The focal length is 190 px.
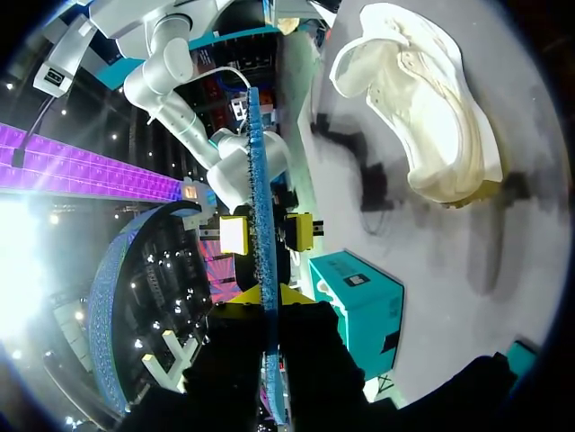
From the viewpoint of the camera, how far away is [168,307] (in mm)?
4998

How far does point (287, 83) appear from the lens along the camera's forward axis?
3415 millimetres

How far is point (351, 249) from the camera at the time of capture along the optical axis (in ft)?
1.98

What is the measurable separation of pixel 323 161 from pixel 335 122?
0.677 ft

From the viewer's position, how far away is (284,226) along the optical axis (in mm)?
198

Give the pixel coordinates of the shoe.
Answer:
[422,108]

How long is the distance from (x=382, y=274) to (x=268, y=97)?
612.4cm

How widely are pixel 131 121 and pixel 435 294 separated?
282.33 inches

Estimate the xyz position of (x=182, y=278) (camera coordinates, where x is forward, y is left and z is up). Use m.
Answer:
(6.101, 3.627, -2.332)

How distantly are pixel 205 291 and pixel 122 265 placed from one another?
169.62 inches

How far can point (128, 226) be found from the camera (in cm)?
392.7

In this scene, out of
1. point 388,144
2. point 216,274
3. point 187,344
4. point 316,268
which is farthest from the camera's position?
point 216,274

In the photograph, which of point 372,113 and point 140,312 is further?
point 140,312

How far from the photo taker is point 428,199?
0.23 meters

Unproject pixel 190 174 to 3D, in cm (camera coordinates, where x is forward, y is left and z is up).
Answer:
(709.1, 374.5, 169.6)

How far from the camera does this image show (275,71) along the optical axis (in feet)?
13.62

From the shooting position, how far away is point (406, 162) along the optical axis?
0.26 meters

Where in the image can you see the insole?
(267, 226)

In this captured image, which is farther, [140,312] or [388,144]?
[140,312]
